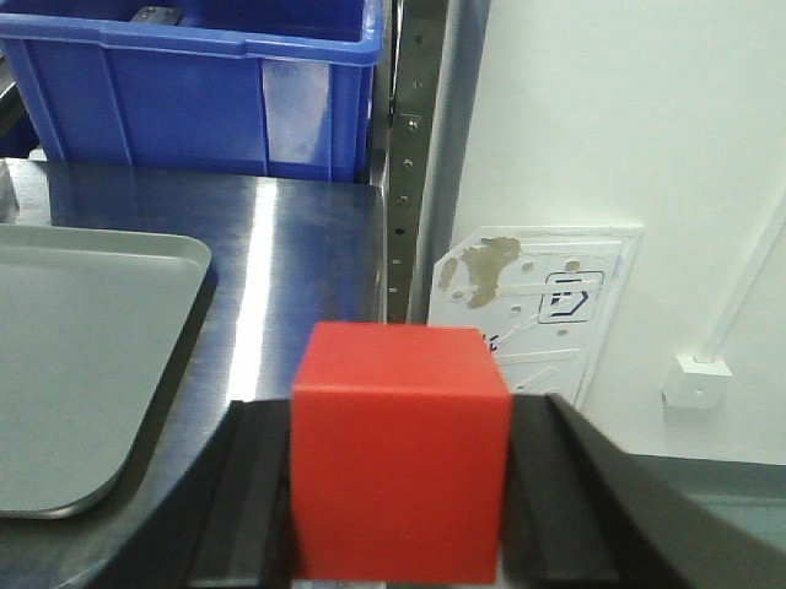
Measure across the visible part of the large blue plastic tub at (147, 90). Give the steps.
True size ≈ 31.3 cm
Endpoints: (20, 90), (370, 90)
Apparent size = 370 − 20 = 350 px
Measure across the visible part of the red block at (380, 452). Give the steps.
True size ≈ 3.2 cm
Endpoints: (291, 449), (505, 457)
Apparent size = √((505 − 291)² + (457 − 449)²) = 214 px
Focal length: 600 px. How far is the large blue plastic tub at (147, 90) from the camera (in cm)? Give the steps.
Depth = focal length × true size ÷ apparent size = 600 × 31.3 ÷ 350 = 53.7 cm
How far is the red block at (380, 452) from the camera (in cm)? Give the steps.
Depth = focal length × true size ÷ apparent size = 600 × 3.2 ÷ 214 = 9.0 cm
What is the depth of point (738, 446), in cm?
120.1
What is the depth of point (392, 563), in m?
0.094
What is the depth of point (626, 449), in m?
1.206
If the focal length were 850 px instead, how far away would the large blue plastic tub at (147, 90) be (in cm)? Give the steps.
Depth = focal length × true size ÷ apparent size = 850 × 31.3 ÷ 350 = 76.0 cm
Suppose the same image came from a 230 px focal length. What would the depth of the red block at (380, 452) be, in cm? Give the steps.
Depth = focal length × true size ÷ apparent size = 230 × 3.2 ÷ 214 = 3.4 cm
